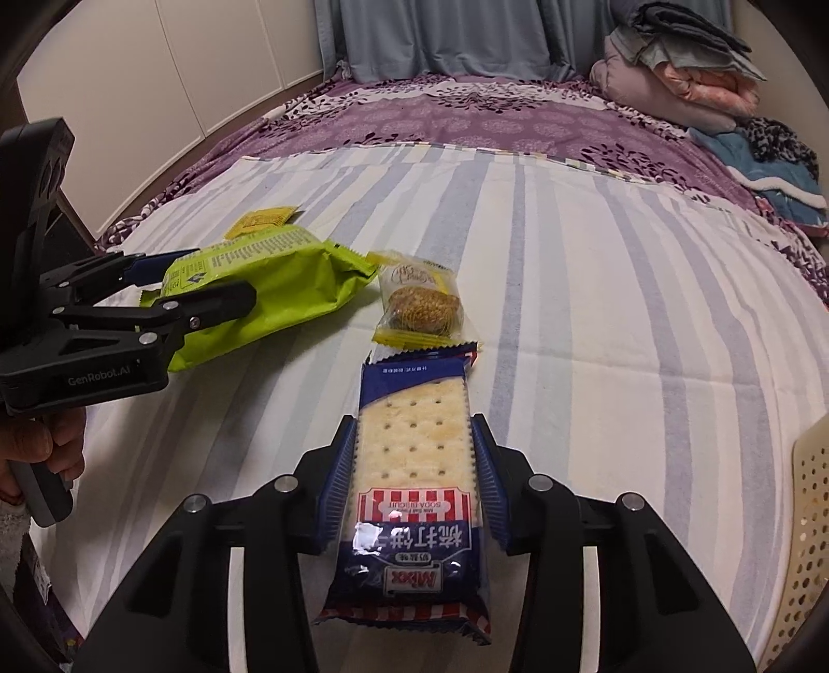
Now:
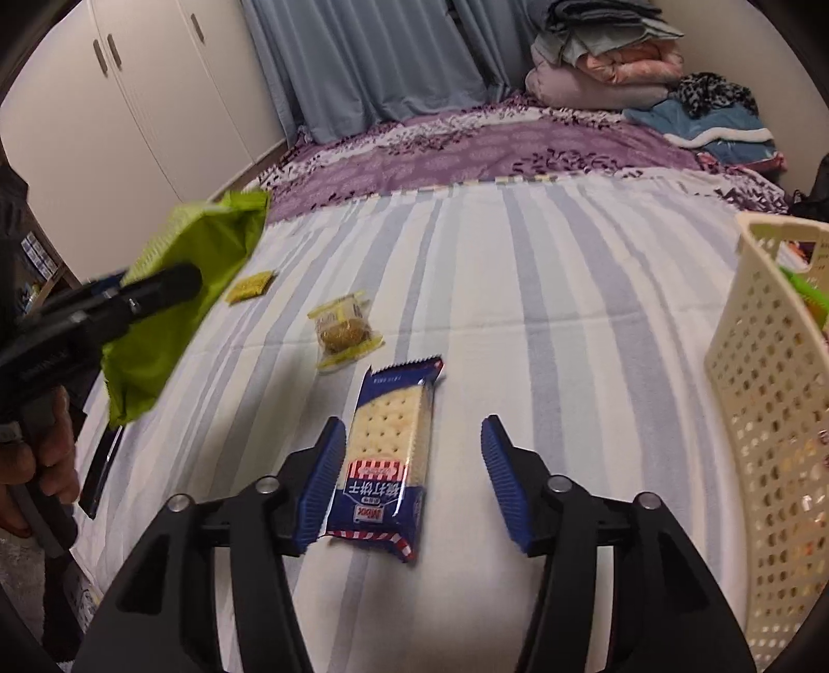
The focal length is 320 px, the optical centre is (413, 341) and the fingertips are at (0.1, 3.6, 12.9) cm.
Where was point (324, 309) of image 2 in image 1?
[405, 261]
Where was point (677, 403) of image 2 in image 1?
[775, 501]
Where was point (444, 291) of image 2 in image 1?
[559, 294]
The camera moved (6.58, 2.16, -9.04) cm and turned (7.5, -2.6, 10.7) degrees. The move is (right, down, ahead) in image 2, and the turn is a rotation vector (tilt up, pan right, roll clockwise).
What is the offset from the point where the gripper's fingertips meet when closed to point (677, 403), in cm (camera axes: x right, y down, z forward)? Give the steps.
Match in image 1: (775, 501)
Lens distortion: too large to triangulate
Depth by eye ~ 14.1 cm
Right of the camera ~ 16.0 cm
Down from the camera ~ 3.8 cm
Offset = (right, down, depth) - fingertips = (16.0, 3.8, 14.1) - (0.1, 3.6, 12.9) = (15.9, 0.2, 1.2) cm
Would closing now pinch that exact spot? no
